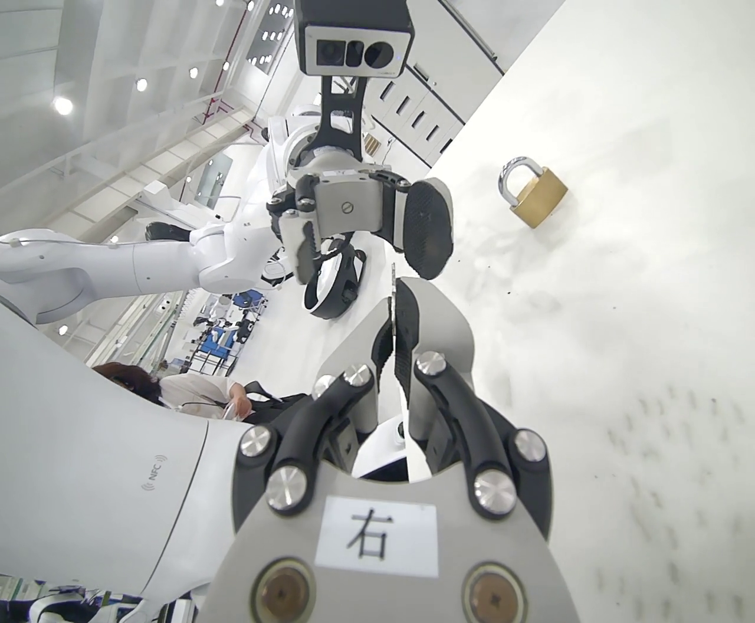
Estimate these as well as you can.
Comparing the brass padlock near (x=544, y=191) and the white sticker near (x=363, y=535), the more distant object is the brass padlock.
